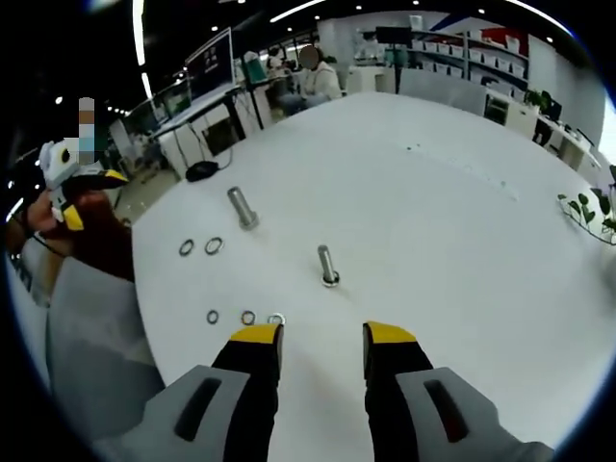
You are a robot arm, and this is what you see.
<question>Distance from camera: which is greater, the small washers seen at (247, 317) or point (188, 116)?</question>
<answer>It's point (188, 116).</answer>
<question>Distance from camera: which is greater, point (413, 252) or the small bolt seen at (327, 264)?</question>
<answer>It's point (413, 252).</answer>
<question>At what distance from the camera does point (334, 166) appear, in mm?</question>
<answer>The camera is 375 mm from point (334, 166).</answer>
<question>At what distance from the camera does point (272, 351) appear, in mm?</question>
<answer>Maybe 79 mm.</answer>
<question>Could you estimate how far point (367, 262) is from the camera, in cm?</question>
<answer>Roughly 22.7 cm.</answer>
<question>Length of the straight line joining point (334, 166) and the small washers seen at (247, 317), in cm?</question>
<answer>Roughly 30.2 cm.</answer>
